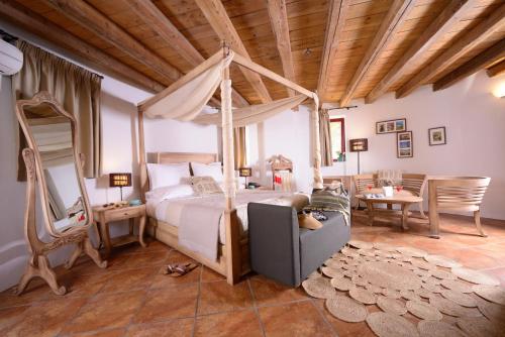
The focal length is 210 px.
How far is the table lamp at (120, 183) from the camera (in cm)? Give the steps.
Opposite edges: (121, 172), (121, 201)
Physical size ~ 37.4 cm
Size in pixels = 201 - 172 = 29 px
Depth = focal length * physical size / size in pixels = 210 * 37.4 / 29 = 270.8 cm
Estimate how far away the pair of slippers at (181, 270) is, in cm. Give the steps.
Opposite edges: (164, 270), (198, 266)
Physical size ~ 34.7 cm
Size in pixels = sqrt((198 - 164)**2 + (270 - 266)**2) = 34 px
Depth = focal length * physical size / size in pixels = 210 * 34.7 / 34 = 214.3 cm
